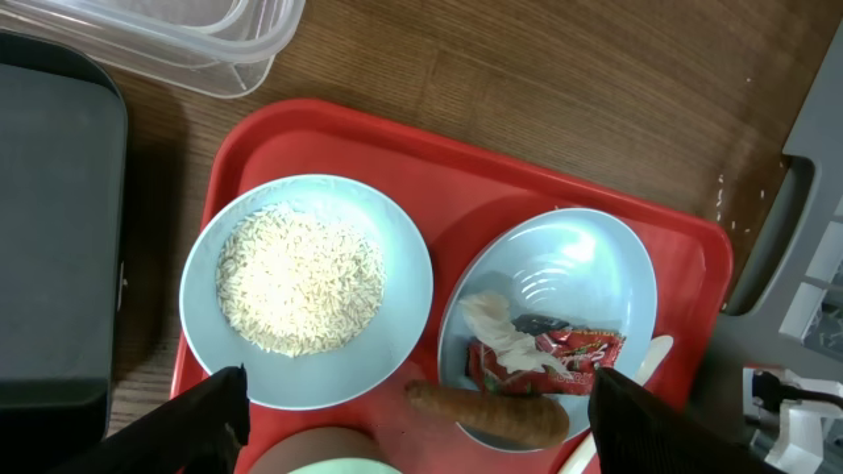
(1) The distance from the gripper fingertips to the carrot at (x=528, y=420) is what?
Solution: 220 mm
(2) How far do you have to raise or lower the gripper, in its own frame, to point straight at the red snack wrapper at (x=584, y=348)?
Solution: down: 144 mm
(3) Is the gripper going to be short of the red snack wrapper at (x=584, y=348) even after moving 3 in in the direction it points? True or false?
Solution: true
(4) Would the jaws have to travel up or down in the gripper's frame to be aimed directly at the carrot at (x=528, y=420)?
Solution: down
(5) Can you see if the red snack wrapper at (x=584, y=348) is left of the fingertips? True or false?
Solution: false
